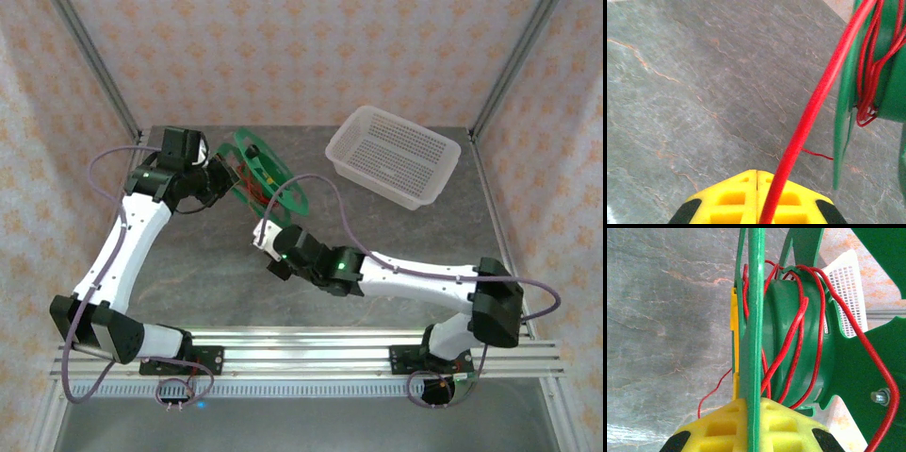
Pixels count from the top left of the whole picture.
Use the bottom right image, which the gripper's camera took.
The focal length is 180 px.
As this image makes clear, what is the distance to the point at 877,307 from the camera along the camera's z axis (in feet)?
2.544

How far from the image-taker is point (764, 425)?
66 millimetres

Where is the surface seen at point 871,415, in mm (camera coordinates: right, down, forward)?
(65, 42, 101)

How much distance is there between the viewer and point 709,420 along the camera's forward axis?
2.80 inches

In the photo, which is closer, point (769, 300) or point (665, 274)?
point (769, 300)

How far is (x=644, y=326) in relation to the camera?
0.931ft

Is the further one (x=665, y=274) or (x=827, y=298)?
(x=665, y=274)

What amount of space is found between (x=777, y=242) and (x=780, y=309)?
15.86 inches

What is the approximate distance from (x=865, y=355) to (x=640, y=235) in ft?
1.076

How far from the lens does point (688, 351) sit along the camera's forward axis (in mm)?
334

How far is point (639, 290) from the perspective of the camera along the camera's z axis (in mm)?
275

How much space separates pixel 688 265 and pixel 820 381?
0.295 metres

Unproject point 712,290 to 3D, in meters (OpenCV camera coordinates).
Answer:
(-0.081, -0.096, 0.353)

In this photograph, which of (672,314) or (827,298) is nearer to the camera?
(827,298)

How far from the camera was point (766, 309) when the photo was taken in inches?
4.75

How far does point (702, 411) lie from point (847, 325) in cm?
47.1

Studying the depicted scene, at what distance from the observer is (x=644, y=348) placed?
0.942 feet
